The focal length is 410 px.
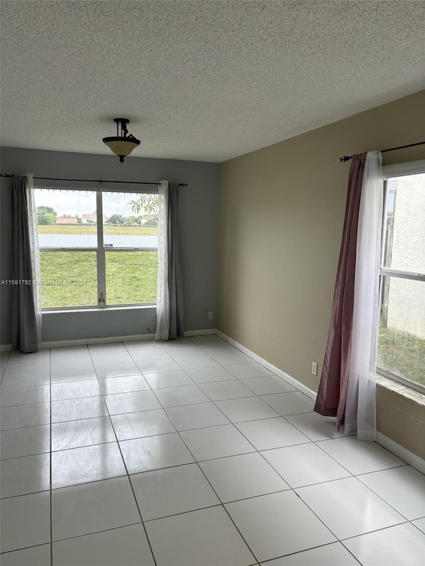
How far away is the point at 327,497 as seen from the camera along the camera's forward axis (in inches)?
91.1

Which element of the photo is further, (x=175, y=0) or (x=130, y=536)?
(x=130, y=536)

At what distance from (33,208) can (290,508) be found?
4070 mm

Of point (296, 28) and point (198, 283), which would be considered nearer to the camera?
point (296, 28)

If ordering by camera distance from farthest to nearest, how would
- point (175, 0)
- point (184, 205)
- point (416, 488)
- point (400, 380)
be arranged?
point (184, 205)
point (400, 380)
point (416, 488)
point (175, 0)

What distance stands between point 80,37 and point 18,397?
9.59ft

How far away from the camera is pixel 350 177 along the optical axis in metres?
3.00

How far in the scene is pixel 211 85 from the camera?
250 centimetres

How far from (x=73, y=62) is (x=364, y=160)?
1935mm

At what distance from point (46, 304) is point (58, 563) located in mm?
3672

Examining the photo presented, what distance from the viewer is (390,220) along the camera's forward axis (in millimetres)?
2873

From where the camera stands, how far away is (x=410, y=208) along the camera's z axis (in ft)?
8.94

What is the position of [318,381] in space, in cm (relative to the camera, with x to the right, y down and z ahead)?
(92, 86, 361)

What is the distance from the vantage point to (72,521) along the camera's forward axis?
2098 mm

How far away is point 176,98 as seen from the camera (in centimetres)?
277

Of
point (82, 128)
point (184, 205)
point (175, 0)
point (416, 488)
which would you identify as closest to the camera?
point (175, 0)

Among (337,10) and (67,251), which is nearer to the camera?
(337,10)

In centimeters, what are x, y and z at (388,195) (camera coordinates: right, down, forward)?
(122, -61, 288)

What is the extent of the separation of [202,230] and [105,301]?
158cm

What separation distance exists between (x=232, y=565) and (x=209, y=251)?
4.18 m

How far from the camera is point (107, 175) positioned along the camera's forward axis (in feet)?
16.6

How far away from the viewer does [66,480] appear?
2.44 meters

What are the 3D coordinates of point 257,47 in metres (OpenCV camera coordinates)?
(0.21, -1.11, 1.95)
